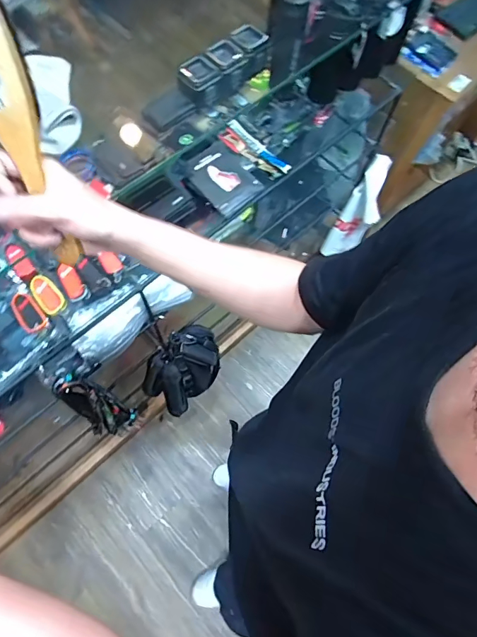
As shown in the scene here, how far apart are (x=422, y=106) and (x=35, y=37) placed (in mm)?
2010

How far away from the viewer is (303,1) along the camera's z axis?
31.51 inches

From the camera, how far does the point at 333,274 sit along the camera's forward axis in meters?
0.442

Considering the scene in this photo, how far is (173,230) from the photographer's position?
439 millimetres

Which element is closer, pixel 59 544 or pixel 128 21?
pixel 59 544

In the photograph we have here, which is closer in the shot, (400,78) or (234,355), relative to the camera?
(400,78)

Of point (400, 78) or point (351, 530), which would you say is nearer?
point (351, 530)

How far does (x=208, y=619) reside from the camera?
1331 millimetres

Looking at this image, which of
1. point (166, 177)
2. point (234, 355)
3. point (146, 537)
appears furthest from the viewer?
point (234, 355)

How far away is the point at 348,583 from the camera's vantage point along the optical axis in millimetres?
219

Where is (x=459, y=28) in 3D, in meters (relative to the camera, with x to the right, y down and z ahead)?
(0.660, -0.865, 1.237)

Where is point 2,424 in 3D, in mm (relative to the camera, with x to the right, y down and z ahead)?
(-578, 259, 1013)

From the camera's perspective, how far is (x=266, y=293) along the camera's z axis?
49.0 cm

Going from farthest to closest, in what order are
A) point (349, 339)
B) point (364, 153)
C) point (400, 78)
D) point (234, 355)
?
point (234, 355)
point (364, 153)
point (400, 78)
point (349, 339)

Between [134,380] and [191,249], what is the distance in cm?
105.8

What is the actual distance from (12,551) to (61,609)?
51.24 inches

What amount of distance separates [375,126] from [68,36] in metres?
1.899

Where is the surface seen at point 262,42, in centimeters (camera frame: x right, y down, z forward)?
(5.2, -59.4, 88.7)

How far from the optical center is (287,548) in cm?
28.6

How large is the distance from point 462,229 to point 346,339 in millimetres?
117

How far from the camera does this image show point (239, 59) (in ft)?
2.999

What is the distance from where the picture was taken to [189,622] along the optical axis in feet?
4.365

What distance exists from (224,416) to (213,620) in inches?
25.05
